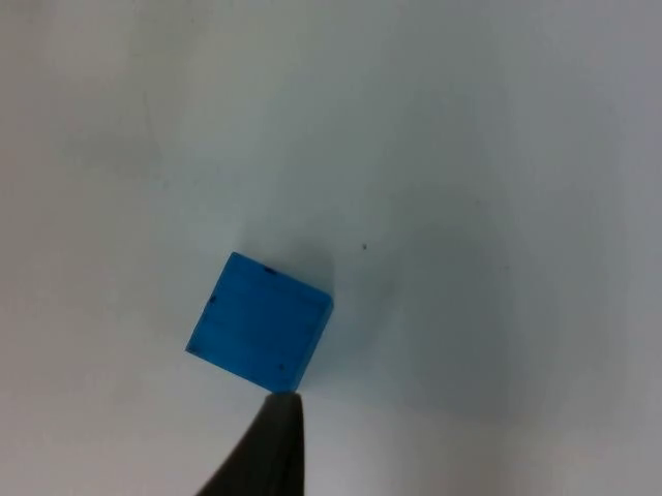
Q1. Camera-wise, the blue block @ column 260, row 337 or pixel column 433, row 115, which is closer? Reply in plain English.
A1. Looking at the blue block @ column 260, row 337 and pixel column 433, row 115, what sits nearer the lens is the blue block @ column 260, row 337.

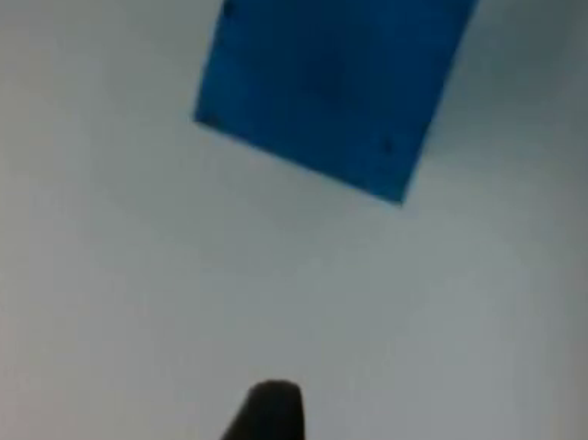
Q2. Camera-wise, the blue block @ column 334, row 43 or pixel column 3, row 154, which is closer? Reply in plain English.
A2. Looking at the blue block @ column 334, row 43 and pixel column 3, row 154, what sits nearer the lens is the blue block @ column 334, row 43.

